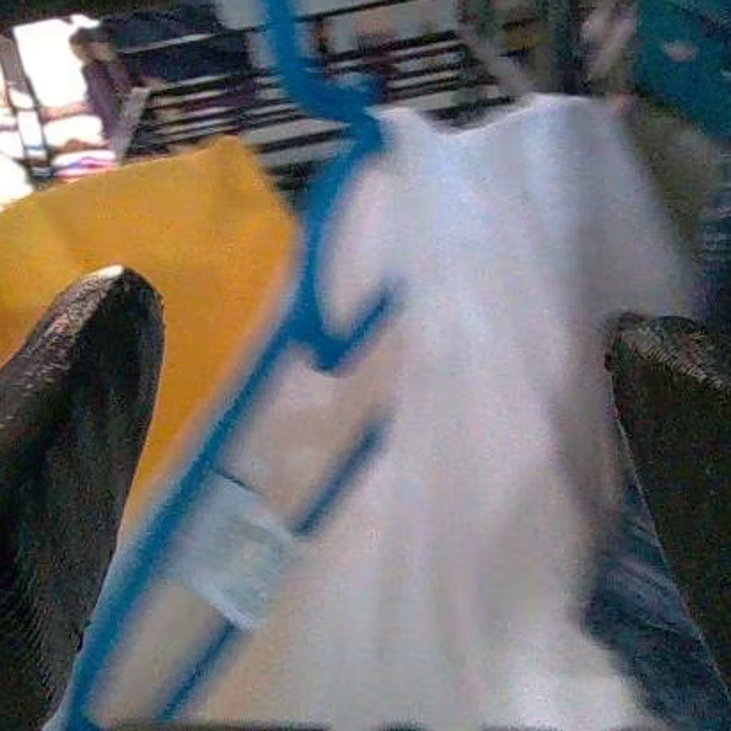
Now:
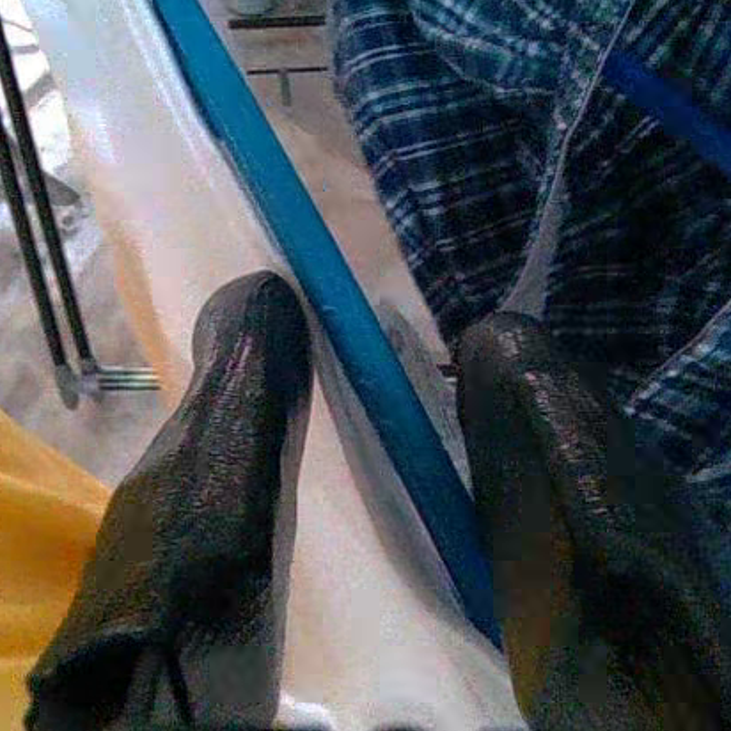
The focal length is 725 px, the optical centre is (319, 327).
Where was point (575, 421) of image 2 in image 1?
on the gripper
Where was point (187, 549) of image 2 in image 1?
on the gripper
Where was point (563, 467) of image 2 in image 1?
on the gripper
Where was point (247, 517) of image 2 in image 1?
on the gripper
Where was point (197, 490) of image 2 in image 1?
on the gripper
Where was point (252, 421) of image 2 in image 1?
on the gripper
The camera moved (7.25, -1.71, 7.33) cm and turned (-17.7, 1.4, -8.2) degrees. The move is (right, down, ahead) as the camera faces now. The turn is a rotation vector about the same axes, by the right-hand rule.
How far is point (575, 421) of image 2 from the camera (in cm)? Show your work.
In image 1: it moves with the camera, so can't triangulate
Depth ≈ 6.8 cm
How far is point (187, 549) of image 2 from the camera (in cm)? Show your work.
In image 1: it moves with the camera, so can't triangulate
Depth ≈ 5.7 cm
